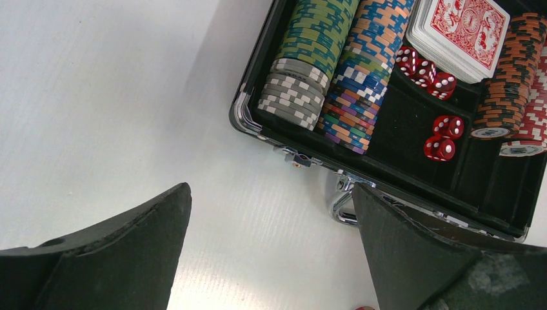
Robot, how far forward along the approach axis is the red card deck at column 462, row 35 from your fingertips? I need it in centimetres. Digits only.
14.0
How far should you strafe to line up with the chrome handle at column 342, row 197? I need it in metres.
right 0.053
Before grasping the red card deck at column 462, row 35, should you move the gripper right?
Yes
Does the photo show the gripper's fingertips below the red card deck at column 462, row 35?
Yes
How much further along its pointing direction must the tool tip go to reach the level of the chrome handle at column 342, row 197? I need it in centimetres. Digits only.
2.6
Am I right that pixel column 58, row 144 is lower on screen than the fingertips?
No
